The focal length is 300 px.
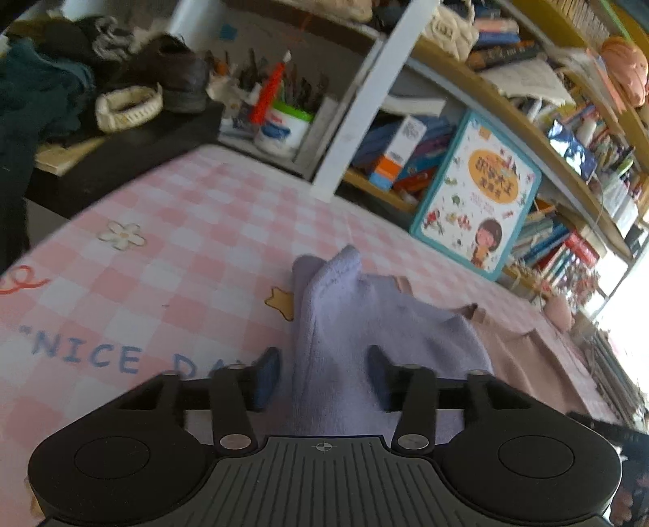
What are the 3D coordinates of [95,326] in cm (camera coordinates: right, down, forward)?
(-12.7, 2.6, 13.0)

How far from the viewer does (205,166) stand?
14.34 inches

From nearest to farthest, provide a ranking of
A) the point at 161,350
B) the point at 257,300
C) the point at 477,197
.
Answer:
the point at 161,350 → the point at 257,300 → the point at 477,197

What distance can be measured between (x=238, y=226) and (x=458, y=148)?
44.2cm

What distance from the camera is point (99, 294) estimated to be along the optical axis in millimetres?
145

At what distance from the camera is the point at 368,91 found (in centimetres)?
41.3

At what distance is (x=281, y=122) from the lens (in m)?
0.495

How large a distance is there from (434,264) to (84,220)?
47.6 cm

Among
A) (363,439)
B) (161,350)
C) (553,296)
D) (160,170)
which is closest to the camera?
(363,439)

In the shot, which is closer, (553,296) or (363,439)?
(363,439)

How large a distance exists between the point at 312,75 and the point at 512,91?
46.9 cm

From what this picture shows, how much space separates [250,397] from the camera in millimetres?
94

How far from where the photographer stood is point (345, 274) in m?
0.221

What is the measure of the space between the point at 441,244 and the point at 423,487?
55.1 cm

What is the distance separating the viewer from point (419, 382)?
8.9cm

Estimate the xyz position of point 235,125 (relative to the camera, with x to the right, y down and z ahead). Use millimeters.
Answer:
(-181, -307, 533)

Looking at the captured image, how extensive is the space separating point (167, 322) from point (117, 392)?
57mm

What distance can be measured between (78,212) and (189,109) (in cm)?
23.3

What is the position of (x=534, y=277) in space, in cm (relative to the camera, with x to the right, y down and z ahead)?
(54.1, -0.4, 65.0)

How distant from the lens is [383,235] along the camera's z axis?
46.1 cm

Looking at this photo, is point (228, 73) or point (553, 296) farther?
point (553, 296)

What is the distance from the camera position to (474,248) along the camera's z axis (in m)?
0.561
